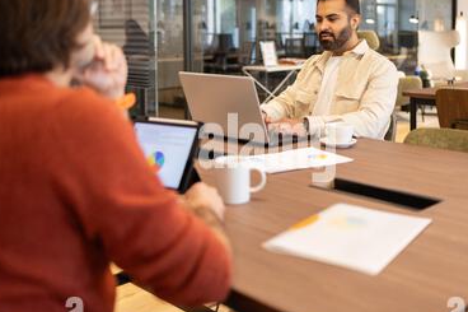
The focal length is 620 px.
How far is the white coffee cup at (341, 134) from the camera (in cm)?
229.7
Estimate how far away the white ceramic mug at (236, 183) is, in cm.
152.6
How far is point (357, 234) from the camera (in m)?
1.270
